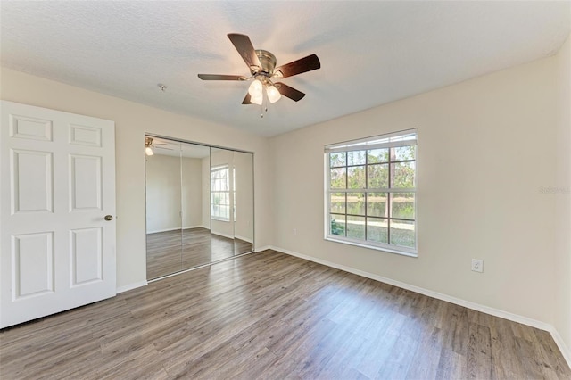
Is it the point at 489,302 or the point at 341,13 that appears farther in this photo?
the point at 489,302

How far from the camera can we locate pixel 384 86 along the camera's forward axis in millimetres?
2303

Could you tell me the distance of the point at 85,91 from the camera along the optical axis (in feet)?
7.69

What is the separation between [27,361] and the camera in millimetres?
1524

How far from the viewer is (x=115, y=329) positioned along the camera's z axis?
6.15ft

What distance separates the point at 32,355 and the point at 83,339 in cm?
28

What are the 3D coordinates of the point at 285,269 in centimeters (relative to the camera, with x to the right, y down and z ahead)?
(-1, 127, 324)

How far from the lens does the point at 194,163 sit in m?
3.39

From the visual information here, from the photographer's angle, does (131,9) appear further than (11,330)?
No

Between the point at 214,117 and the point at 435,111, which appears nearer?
the point at 435,111

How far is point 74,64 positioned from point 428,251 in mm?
4171

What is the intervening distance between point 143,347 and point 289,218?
9.26 feet

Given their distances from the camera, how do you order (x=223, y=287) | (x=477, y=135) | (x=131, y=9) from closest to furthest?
1. (x=131, y=9)
2. (x=477, y=135)
3. (x=223, y=287)

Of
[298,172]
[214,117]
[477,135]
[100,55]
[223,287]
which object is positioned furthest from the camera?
[298,172]

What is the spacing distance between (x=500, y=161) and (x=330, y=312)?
7.47 feet

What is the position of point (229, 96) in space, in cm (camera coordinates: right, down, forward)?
(-68, -114, 250)

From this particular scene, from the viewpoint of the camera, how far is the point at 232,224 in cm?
389

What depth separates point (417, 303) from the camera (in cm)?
226

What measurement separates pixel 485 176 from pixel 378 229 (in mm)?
1322

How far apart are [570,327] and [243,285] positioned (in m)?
2.94

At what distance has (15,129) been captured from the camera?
75.5 inches

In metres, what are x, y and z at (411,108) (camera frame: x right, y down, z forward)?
(1.58, -1.02, 2.55)

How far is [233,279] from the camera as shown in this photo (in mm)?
2893
